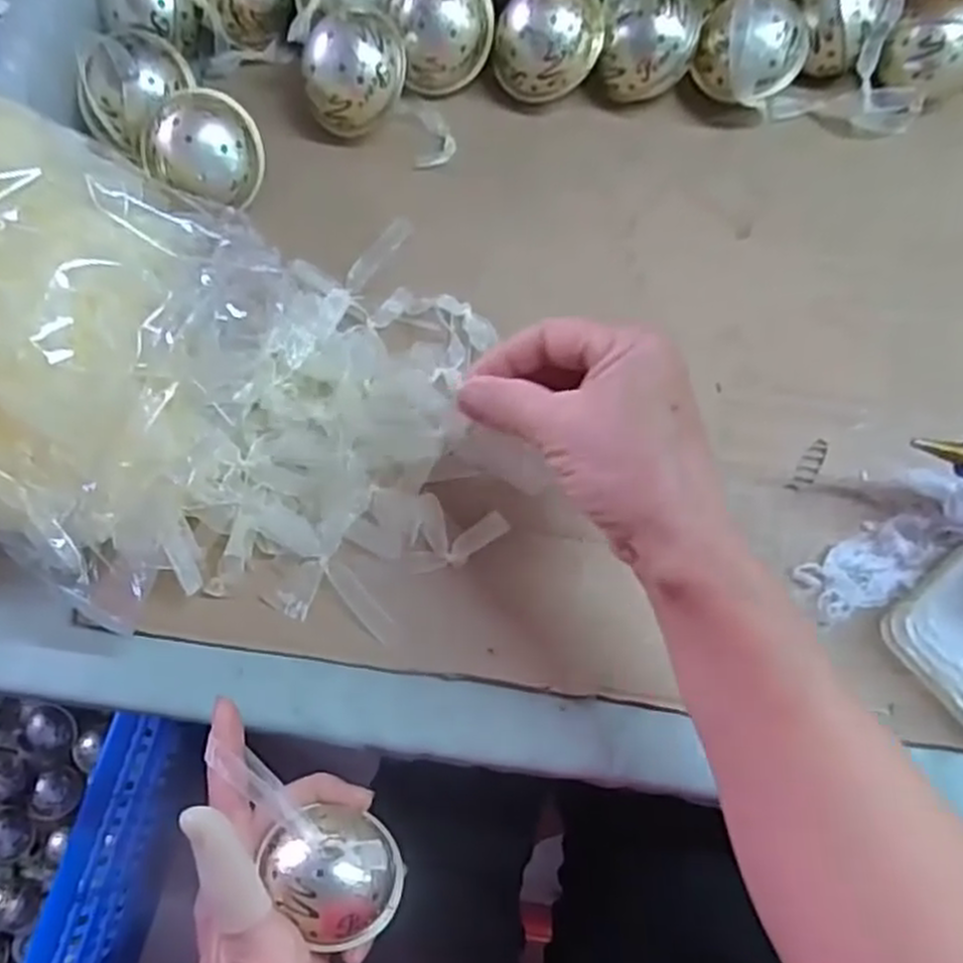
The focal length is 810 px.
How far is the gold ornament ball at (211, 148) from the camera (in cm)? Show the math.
Endpoints: (147, 127), (265, 167)
Physical size ≈ 6.6 cm
Size in the image = sqrt((265 - 147)^2 + (167 - 127)^2) = 125 px
Depth = focal length * physical size / size in the image = 810 * 6.6 / 125 = 42.8 cm
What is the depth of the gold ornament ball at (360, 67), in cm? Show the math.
Endpoints: (351, 10), (351, 140)
Physical size ≈ 7.2 cm
Size in the image = 140 - 10 = 130 px
Depth = focal length * physical size / size in the image = 810 * 7.2 / 130 = 44.9 cm
